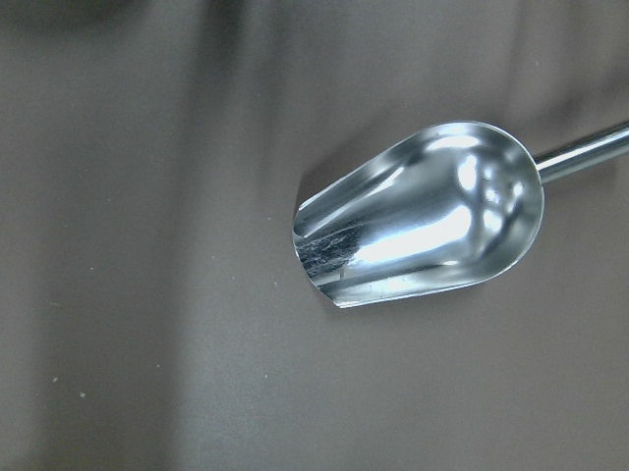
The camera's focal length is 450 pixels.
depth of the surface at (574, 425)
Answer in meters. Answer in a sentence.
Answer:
The depth of the surface at (574, 425) is 0.330 m.
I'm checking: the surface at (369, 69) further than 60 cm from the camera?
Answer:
No
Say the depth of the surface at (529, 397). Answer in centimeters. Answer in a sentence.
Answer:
In camera coordinates, the surface at (529, 397) has a depth of 32.4 cm.
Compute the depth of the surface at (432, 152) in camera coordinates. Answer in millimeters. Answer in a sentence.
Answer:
The z-distance from the camera to the surface at (432, 152) is 267 mm.
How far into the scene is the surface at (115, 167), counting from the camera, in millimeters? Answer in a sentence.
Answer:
The camera is separated from the surface at (115, 167) by 273 mm.
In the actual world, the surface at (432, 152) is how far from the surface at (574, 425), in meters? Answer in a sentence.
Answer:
The surface at (432, 152) and the surface at (574, 425) sit about 0.232 m from each other.
